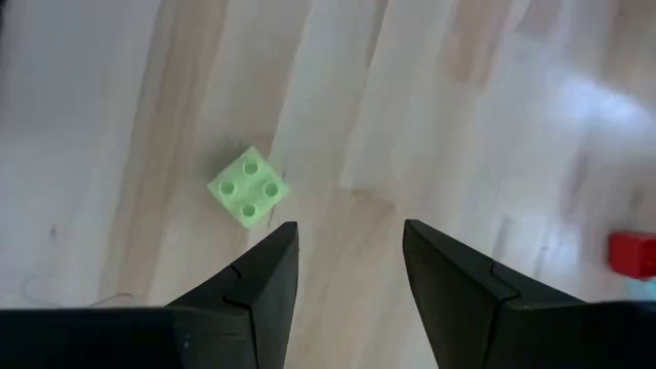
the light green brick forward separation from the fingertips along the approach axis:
2.8 inches
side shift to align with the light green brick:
Left by 2.1 inches
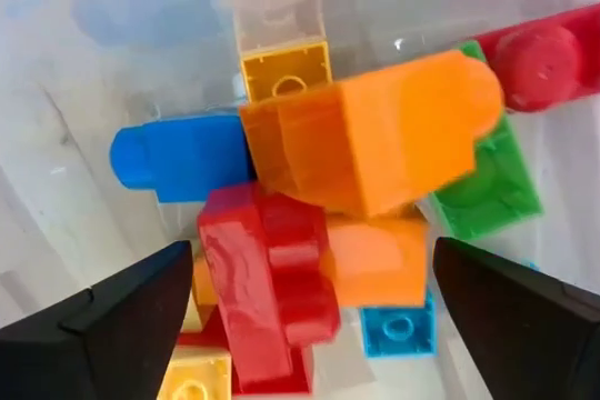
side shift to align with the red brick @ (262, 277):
Left by 0.7 inches
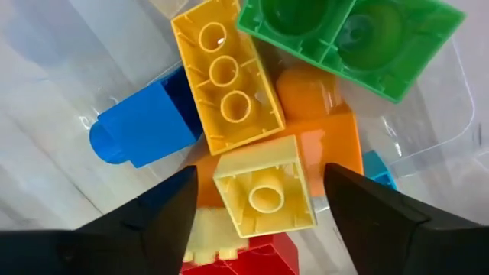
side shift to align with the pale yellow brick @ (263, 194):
Left by 0.1 inches
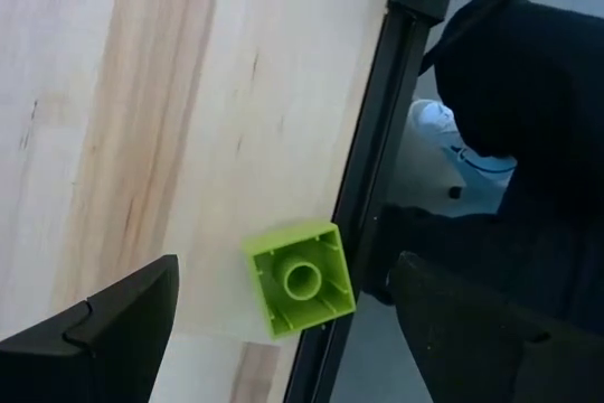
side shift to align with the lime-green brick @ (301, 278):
Right by 0.3 inches
